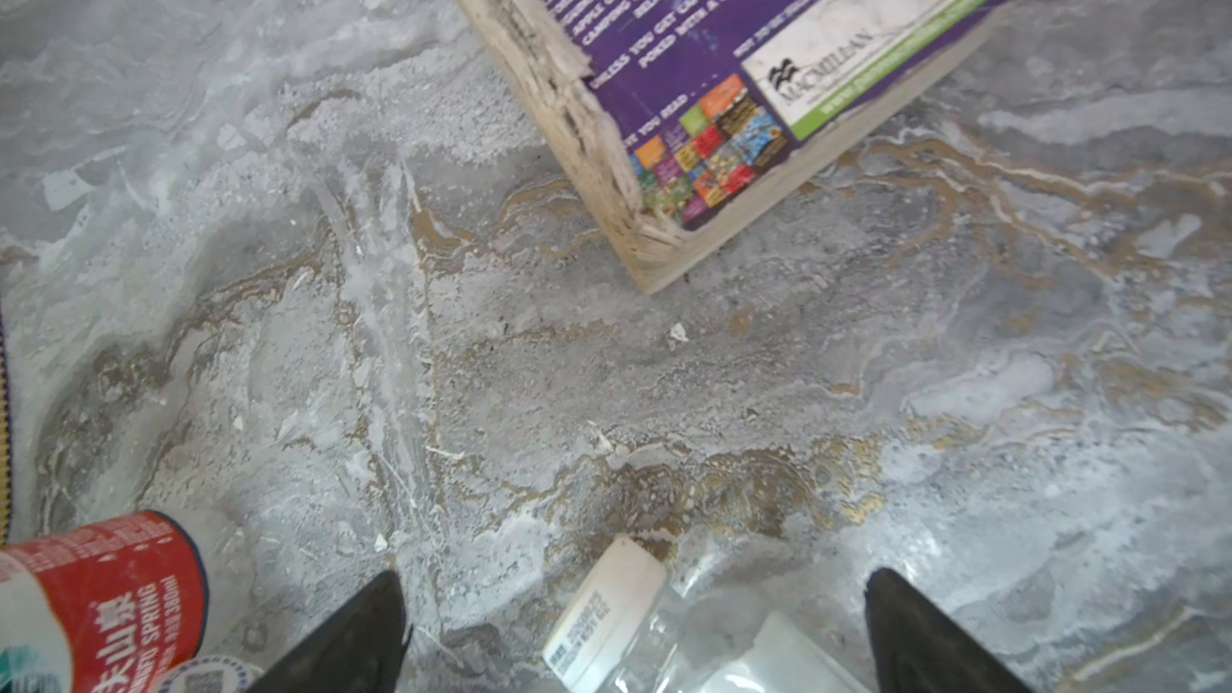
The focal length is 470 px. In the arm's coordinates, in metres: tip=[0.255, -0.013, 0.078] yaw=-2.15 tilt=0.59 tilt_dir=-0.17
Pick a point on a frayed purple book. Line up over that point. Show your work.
Frayed purple book: pixel (720, 30)
Where the gripper would land: (679, 502)
Gap right in the image ≈ 0.019 m
Gap up in the image ≈ 0.134 m
Image right, in the arm's axes = (cos(yaw), sin(yaw)) = (cos(-2.15), sin(-2.15)) = (-0.547, -0.837)
Image up, in the arm's axes = (-sin(yaw), cos(yaw)) = (0.837, -0.547)
Move = gap right * image right + gap up * image up = 0.019 * (-0.547, -0.837) + 0.134 * (0.837, -0.547) = (0.102, -0.089) m
Goal = tip + move = (0.255, -0.013) + (0.102, -0.089) = (0.357, -0.102) m
Distance to move = sqrt(0.102^2 + (-0.089)^2) = 0.135 m
Already lined up (within 0.02 m)? 0.135 >= 0.02, so no
